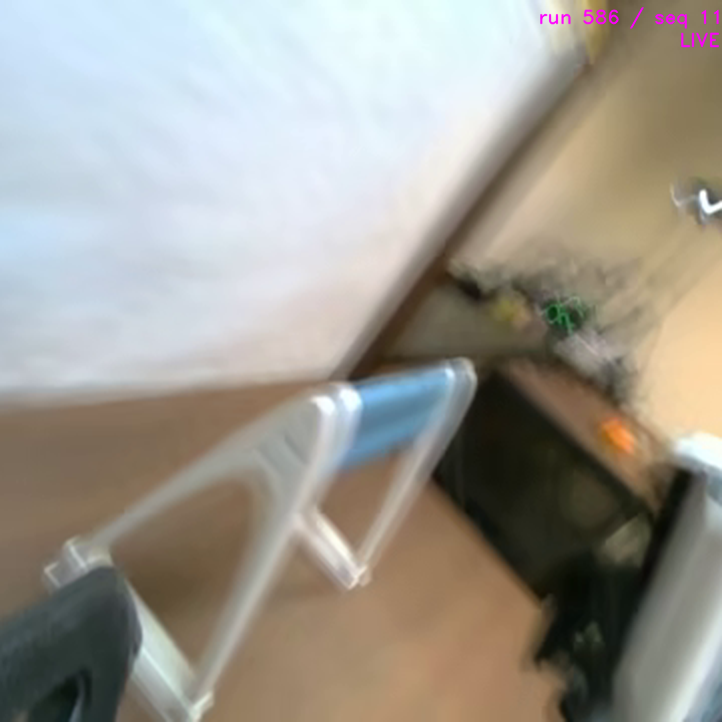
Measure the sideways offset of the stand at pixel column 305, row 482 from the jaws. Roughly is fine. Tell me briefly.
11 centimeters left to line up with the stand at pixel column 305, row 482.
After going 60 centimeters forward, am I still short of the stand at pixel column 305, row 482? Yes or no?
No.
